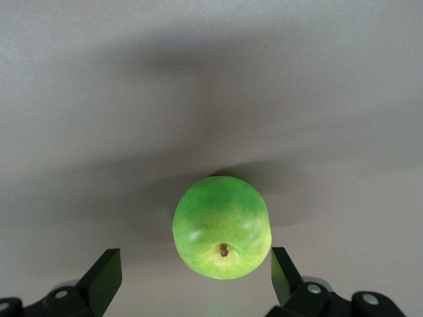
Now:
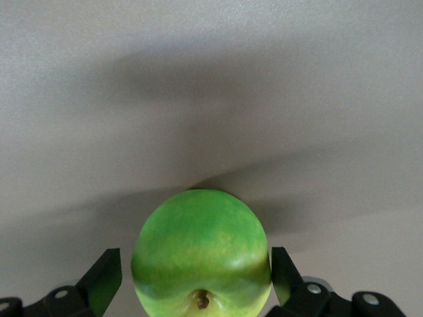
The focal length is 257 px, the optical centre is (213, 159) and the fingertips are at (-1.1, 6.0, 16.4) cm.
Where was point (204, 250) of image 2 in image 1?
[225, 216]
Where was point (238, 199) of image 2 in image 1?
[246, 182]
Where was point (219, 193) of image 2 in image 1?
[232, 178]
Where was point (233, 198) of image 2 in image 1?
[242, 181]
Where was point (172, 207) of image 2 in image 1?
[200, 189]
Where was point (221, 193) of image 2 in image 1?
[234, 178]
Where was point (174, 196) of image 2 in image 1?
[200, 181]
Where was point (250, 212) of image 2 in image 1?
[255, 191]
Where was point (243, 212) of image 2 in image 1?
[250, 191]
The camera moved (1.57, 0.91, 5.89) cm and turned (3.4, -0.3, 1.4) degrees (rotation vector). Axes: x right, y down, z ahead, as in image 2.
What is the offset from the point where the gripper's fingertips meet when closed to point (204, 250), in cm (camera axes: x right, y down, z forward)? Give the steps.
In image 1: (225, 216)
Lens distortion: small
Corrected for the turn = (225, 216) rotated by (-3.4, 0.3, -1.4) degrees = (228, 232)
Parallax in x = 228 - 204 = 24 px
Pixels from centre = 228 - 213 = 15 px
Depth = (focal length * move right - pixels from centre * move ahead) / parallax = (257 * 1.57 - 15 * 5.89) / 24 = (403.49 - 88.35) / 24 = 315.14 / 24 = 13.1 cm
Right of the camera = (x - centre x) * depth / focal length = (204 - 213) * 13.1 / 257 = -0.5 cm
Down from the camera = (y - centre y) * depth / focal length = (250 - 159) * 13.1 / 257 = 4.6 cm
From the fingertips = (right, down, depth) - fingertips = (-0.5, 4.6, 13.1) - (-1.1, 6.0, 16.4) = (0.6, -1.4, -3.3) cm
Is that point where the fingertips would close? maybe
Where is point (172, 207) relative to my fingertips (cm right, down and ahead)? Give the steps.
In image 1: (200, 189)
Lens distortion: small
Corrected for the turn = (200, 189) rotated by (-3.4, 0.3, -1.4) degrees = (202, 205)
Parallax in x = 202 - 172 = 30 px
Pixels from centre = 202 - 213 = -11 px
Depth = (focal length * move right - pixels from centre * move ahead) / parallax = (257 * 1.57 - (-11) * 5.89) / 30 = (403.49 - (-64.79)) / 30 = 468.28 / 30 = 15.6 cm
Right of the camera = (x - centre x) * depth / focal length = (172 - 213) * 15.6 / 257 = -2.5 cm
Down from the camera = (y - centre y) * depth / focal length = (207 - 159) * 15.6 / 257 = 2.9 cm
From the fingertips = (right, down, depth) - fingertips = (-2.5, 2.9, 15.6) - (-1.1, 6.0, 16.4) = (-1.4, -3.1, -0.8) cm
Is that point where the fingertips would close? no
